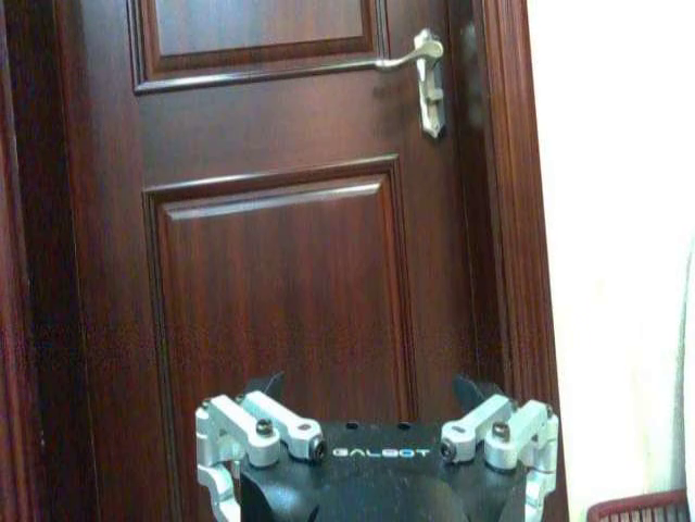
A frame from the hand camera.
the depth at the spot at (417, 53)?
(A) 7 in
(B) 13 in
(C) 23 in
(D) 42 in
(C) 23 in
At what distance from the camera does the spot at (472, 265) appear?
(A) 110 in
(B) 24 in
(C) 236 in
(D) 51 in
(B) 24 in
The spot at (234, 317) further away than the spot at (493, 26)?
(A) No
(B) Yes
(B) Yes
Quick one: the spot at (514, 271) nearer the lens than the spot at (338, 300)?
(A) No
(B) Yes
(B) Yes
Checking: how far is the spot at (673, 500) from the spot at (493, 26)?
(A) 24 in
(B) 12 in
(A) 24 in
